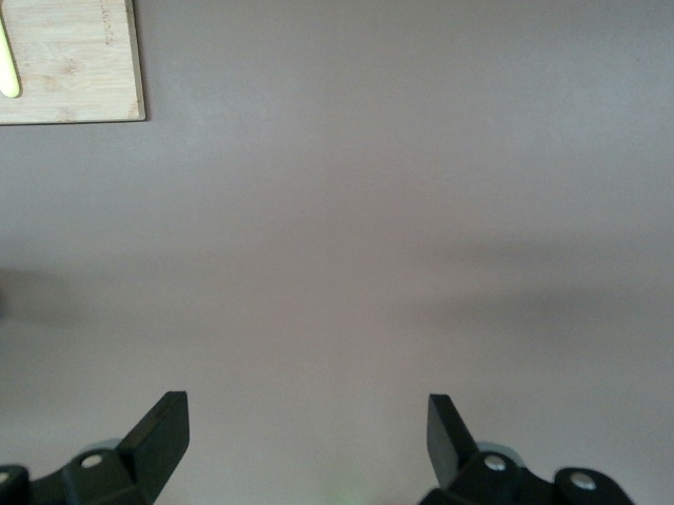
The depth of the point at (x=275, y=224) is 558 millimeters.
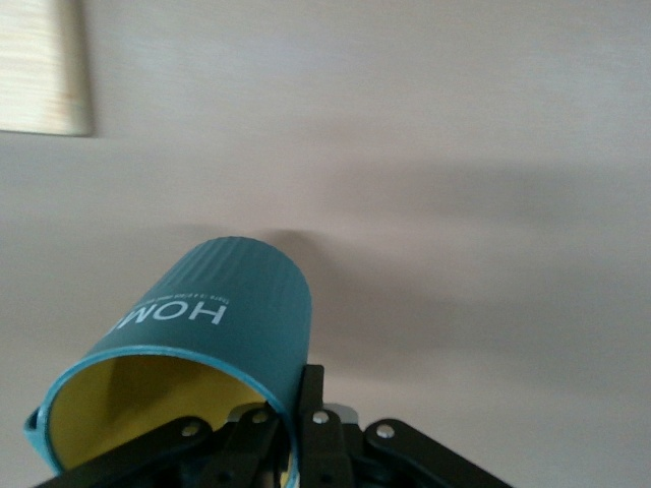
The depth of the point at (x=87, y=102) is 227 millimeters.
